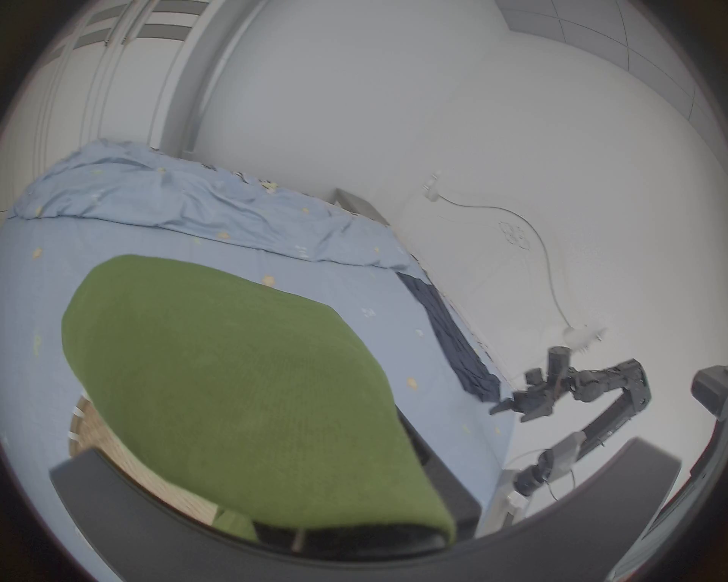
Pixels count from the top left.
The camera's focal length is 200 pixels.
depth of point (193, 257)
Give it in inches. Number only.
14.1
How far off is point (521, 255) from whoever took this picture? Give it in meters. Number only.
0.876
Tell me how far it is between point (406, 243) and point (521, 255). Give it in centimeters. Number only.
78.5
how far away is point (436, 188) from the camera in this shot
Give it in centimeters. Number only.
125.8
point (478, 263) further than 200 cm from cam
No.
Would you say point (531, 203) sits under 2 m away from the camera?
Yes.
